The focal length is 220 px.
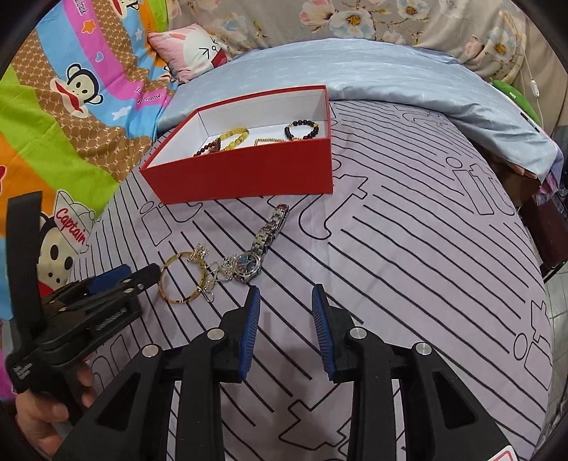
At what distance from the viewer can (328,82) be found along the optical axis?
363 millimetres

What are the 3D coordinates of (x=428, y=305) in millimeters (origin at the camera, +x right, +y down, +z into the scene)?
(113, 52, 141)

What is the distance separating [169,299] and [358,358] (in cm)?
18.6

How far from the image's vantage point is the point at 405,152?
0.244 m

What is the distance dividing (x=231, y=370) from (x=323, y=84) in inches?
18.49

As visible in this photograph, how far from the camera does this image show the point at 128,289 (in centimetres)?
11.9

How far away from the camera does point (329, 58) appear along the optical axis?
1.789 feet

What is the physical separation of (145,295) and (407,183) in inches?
12.20

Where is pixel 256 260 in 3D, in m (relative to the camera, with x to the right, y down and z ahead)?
(-0.025, 0.019, 0.190)

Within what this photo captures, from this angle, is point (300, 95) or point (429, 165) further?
point (300, 95)

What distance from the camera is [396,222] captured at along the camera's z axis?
188mm

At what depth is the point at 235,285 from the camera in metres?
0.187

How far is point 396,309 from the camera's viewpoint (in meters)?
0.147

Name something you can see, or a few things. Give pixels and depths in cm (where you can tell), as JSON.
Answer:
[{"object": "red box", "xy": [245, 174], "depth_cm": 21.6}, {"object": "gold bangle", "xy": [164, 282]}, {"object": "silver watch", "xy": [250, 264], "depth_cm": 18.9}, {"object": "light blue pillow", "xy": [373, 75], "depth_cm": 39.0}]

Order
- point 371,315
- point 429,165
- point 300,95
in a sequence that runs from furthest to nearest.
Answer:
point 300,95 → point 429,165 → point 371,315

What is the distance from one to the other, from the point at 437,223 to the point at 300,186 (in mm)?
145

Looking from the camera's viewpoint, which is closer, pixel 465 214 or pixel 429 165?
pixel 465 214

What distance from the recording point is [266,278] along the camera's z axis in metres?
0.186
